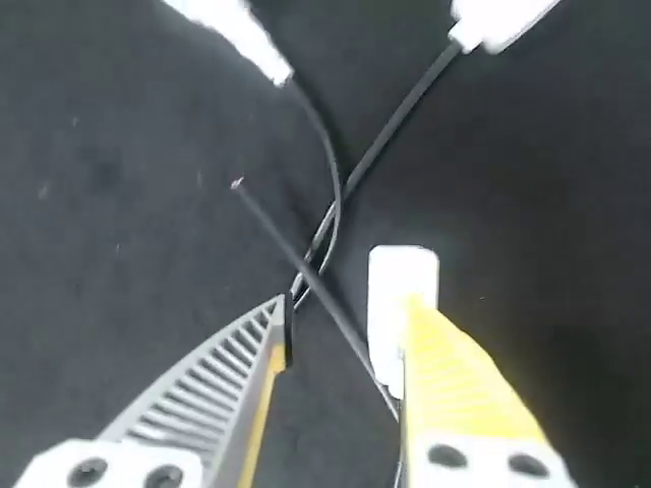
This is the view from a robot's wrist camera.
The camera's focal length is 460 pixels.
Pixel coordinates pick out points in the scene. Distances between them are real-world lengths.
How far does pixel column 358, row 187 sit from pixel column 445, row 232? ~0.040 m
Taking pixel column 552, row 472 as the closer one, how much farther is pixel column 633, row 454? ~0.111 m
I'd like the distance from the camera to pixel column 208, row 327. ~0.197 m
I'd like the distance from the camera to pixel column 464, row 261. ~0.187 m
Tell me if pixel column 445, row 232 is nearer to the camera than 0.11 m. Return a boolean. false
please estimate depth for pixel column 396, row 216 ~0.190 m
Depth reading at pixel column 358, row 187? ~0.191 m
Could you work out the distance between pixel column 633, row 454 and pixel column 396, row 216? ~0.133 m
